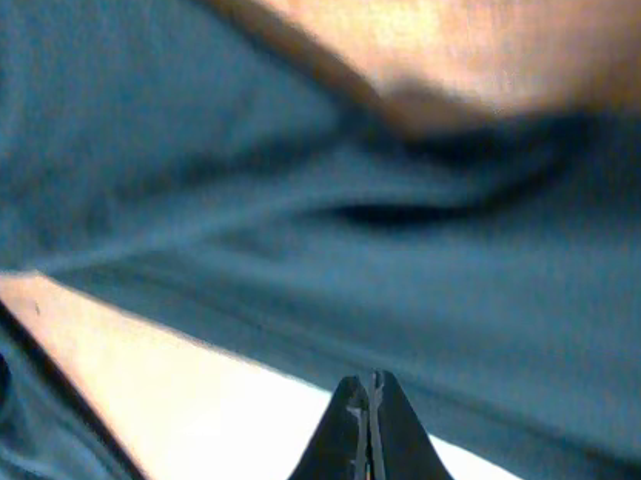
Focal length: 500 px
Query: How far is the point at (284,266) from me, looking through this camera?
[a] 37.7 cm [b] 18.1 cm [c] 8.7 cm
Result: b
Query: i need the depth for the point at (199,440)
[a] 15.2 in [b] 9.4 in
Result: b
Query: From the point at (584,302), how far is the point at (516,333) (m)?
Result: 0.023 m
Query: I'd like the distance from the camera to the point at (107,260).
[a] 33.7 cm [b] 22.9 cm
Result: b
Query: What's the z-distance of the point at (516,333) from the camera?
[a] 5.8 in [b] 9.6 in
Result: a
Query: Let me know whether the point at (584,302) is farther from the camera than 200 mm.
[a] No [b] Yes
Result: a
